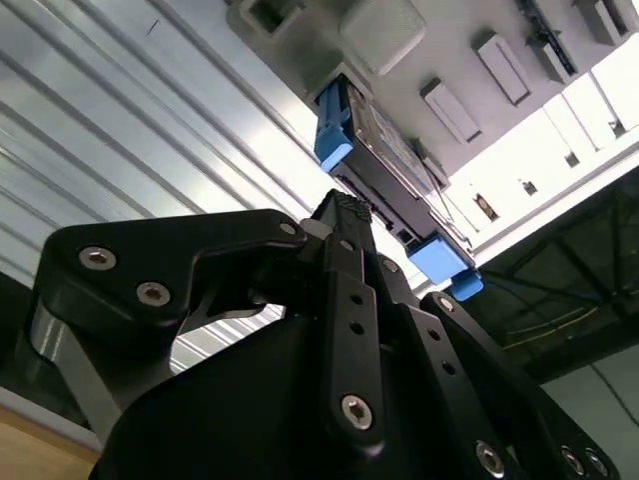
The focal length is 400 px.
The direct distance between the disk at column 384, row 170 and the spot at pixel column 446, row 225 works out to 0.050 m.
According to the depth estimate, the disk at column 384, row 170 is 0.186 m from the camera.
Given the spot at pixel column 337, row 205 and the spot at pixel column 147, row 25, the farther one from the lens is the spot at pixel column 147, row 25.
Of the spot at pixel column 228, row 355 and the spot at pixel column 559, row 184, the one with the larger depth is the spot at pixel column 559, row 184.
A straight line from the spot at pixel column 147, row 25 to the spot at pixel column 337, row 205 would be 0.244 m long.
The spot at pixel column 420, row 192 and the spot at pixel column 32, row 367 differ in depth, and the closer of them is the spot at pixel column 32, row 367.
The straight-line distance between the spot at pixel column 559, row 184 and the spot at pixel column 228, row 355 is 0.374 m.
